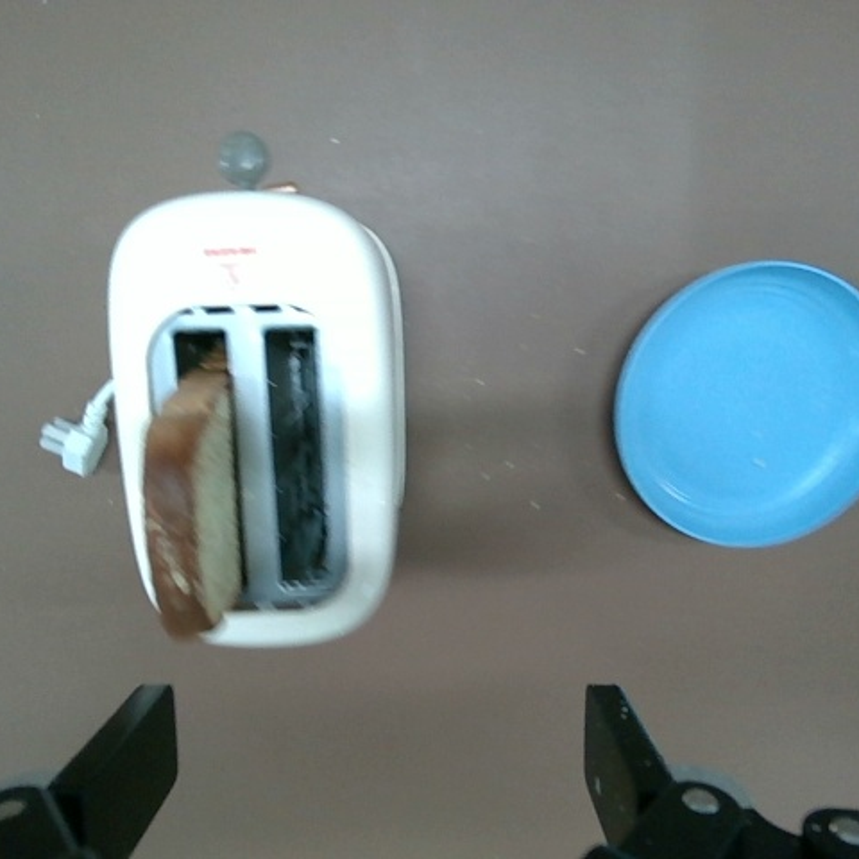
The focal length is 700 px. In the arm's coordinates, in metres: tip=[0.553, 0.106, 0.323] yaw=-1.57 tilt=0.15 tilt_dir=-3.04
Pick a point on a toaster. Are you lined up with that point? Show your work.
Toaster: at (358, 323)
Spot straight below the gripper: (399, 471)
Error right in the image ≈ -0.016 m
Error up in the image ≈ 0.075 m
Image right, in the arm's axes = (cos(yaw), sin(yaw)) = (cos(-1.57), sin(-1.57)) = (0.001, -1.000)
Image up, in the arm's axes = (-sin(yaw), cos(yaw)) = (1.000, 0.001)
Move = error right * image right + error up * image up = -0.016 * (0.001, -1.000) + 0.075 * (1.000, 0.001) = (0.075, 0.016) m
Goal = tip + move = (0.553, 0.106) + (0.075, 0.016) = (0.628, 0.122) m
Length of the move = sqrt(0.075^2 + 0.016^2) = 0.077 m
Lined up (within 0.02 m)? 0.077 >= 0.02, so no
